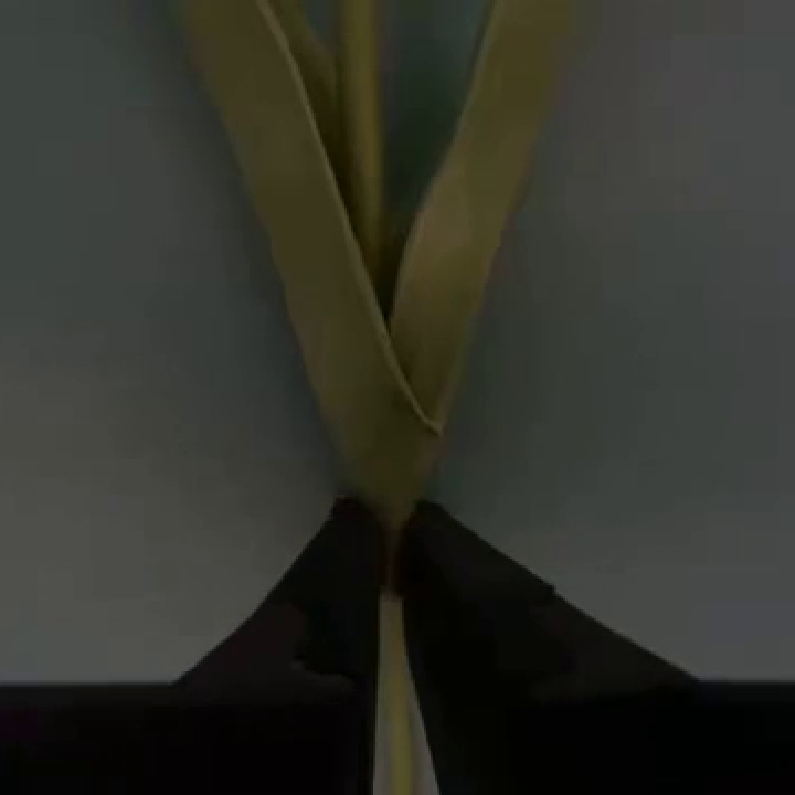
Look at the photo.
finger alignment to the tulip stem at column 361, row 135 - 0.6 centimeters left and 5.6 centimeters up.
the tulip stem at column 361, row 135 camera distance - 8.6 centimeters.
